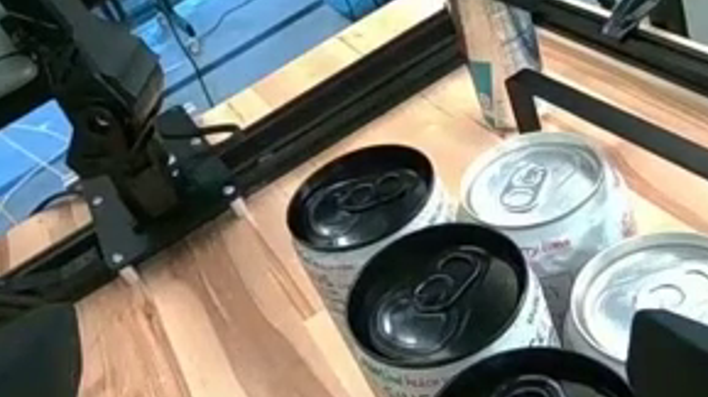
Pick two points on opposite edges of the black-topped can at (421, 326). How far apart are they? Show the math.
True size ≈ 5.5 cm
Edge pixels: (362, 366), (523, 259)
Size in pixels = √((523 - 362)² + (366 - 259)²) = 193 px
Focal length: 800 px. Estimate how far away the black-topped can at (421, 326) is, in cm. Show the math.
Distance = focal length × true size / size in pixels = 800 × 5.5 / 193 = 22.8 cm
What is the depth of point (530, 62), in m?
0.571
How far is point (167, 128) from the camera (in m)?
0.761
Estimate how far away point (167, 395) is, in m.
0.538
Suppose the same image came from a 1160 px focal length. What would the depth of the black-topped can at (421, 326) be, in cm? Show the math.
Distance = focal length × true size / size in pixels = 1160 × 5.5 / 193 = 33.1 cm
